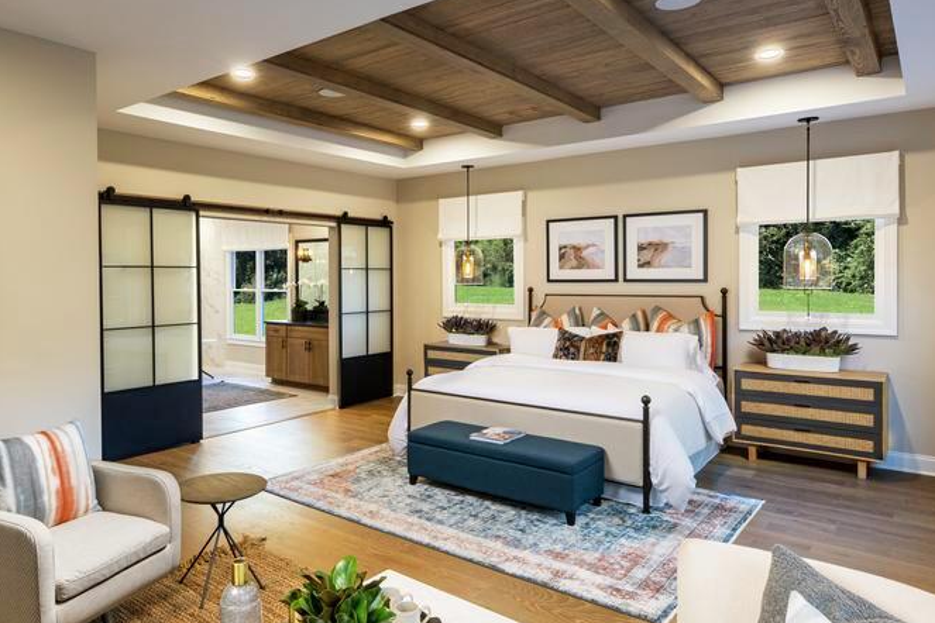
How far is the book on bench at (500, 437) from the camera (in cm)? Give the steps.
Endpoints: (471, 433), (521, 437)
Real span ~ 33.2 cm
Span in pixels = sqrt((521 - 471)**2 + (437 - 433)**2) = 50 px
Focal length ~ 660 px
Depth = focal length * real span / span in pixels = 660 * 33.2 / 50 = 438.2 cm
